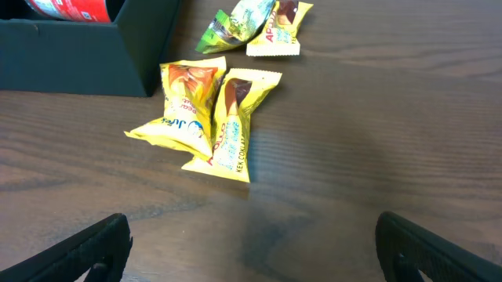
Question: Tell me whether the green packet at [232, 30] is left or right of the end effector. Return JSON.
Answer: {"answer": "left"}

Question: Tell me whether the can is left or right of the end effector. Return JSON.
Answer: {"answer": "left"}

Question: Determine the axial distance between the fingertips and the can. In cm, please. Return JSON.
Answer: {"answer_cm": 15.5}

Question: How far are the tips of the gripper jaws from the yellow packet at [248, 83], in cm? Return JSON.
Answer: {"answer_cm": 15.2}

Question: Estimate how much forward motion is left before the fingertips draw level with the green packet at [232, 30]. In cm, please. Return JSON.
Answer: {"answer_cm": 20.9}

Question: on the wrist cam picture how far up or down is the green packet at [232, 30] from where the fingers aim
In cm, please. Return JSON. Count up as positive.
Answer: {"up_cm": 6.6}

